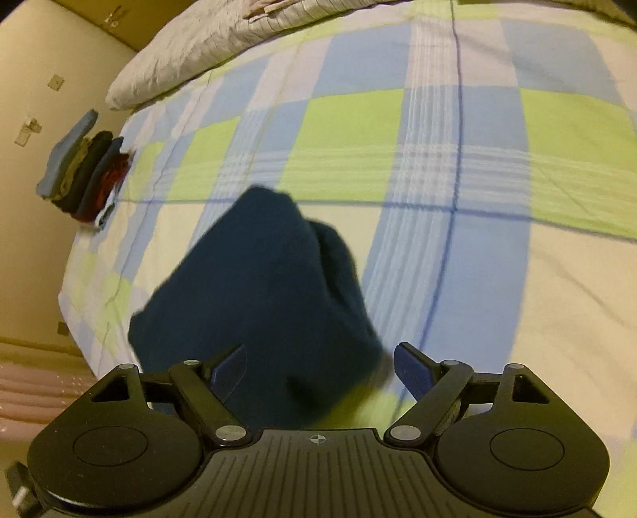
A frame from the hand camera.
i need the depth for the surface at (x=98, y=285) 59.9 centimeters
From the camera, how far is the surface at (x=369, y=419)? 24.2 centimeters
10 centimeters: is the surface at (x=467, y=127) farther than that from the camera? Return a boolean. true
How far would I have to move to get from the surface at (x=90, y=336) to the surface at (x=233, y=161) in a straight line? 57.0 centimeters
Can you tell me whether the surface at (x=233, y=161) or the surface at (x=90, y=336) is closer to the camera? the surface at (x=233, y=161)
